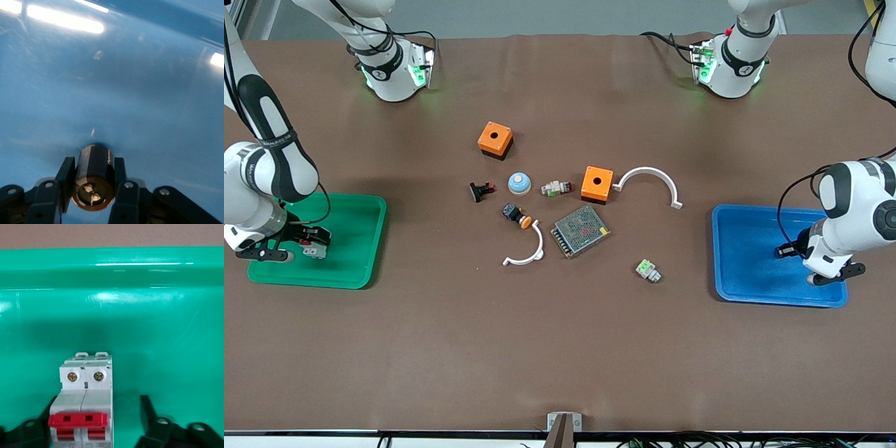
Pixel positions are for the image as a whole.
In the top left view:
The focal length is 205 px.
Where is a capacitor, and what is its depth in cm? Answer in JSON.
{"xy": [94, 168], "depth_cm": 13.8}
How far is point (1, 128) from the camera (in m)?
0.177
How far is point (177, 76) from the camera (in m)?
0.161
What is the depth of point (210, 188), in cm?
18.7
